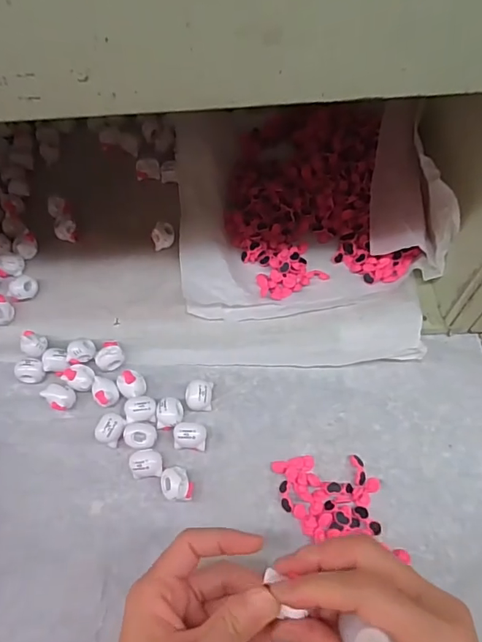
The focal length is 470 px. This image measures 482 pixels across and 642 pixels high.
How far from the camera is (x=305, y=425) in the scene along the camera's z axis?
1.236ft

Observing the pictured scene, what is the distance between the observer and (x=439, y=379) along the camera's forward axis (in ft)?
1.323

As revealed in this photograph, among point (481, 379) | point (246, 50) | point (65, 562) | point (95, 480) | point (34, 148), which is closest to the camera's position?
point (246, 50)

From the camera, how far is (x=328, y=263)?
448mm

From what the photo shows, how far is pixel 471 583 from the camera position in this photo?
1.052 ft

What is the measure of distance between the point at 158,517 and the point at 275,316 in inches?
7.65

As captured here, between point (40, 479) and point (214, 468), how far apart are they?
0.136m

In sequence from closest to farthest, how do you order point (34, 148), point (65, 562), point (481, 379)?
point (65, 562) → point (481, 379) → point (34, 148)

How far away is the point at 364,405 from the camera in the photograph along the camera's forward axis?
0.390 meters

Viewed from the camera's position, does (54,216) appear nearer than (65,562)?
No

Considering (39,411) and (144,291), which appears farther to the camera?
(144,291)

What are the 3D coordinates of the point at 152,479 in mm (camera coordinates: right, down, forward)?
(-70, 126, 355)

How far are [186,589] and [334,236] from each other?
33.7 cm

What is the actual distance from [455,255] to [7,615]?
0.437 m

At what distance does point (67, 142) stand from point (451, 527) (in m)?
0.524

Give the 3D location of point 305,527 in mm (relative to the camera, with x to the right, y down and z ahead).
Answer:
(47, 153, 335)

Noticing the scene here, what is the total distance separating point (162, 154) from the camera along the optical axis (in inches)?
20.27

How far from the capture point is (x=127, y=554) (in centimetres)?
32.4

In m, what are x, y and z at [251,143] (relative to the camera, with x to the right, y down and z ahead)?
(0.010, -0.191, 0.527)

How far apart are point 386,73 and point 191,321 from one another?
24.7 centimetres

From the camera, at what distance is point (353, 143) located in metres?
0.493

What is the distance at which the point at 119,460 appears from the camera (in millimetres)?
363

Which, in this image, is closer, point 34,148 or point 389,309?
point 389,309
